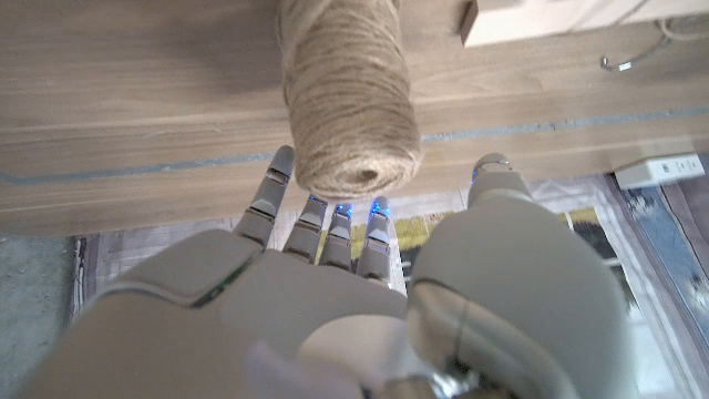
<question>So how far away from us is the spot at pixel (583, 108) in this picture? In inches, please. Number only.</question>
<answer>12.0</answer>
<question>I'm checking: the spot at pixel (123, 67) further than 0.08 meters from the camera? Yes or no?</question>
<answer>yes</answer>
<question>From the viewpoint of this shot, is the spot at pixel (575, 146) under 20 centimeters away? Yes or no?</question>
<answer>no</answer>
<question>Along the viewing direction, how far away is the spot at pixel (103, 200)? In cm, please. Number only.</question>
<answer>36.2</answer>
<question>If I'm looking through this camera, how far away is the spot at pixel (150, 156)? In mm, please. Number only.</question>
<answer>274</answer>
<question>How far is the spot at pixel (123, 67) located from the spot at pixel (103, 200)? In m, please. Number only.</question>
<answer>0.300</answer>
